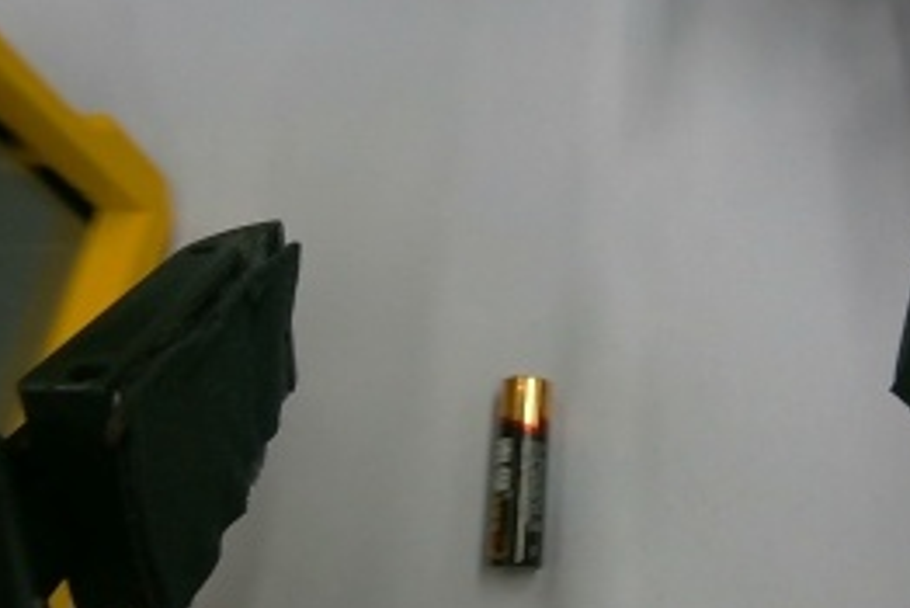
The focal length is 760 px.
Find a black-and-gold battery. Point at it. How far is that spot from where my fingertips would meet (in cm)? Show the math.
Where the fingertips would meet: pixel (591, 290), depth ≈ 11.4 cm
Black-and-gold battery: pixel (526, 404), depth ≈ 20.8 cm
Forward = object depth - fingertip depth = 20.8 - 11.4 = 9.4 cm
Right of the fingertips ≈ -1.0 cm
Down from the fingertips ≈ 3.8 cm
Straight-line distance = √(forward² + right² + down²) = √(9.4² + (-1.0)² + 3.8²) = 10.2 cm
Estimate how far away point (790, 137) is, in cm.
25.4
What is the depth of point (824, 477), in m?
0.203
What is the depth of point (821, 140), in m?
0.253
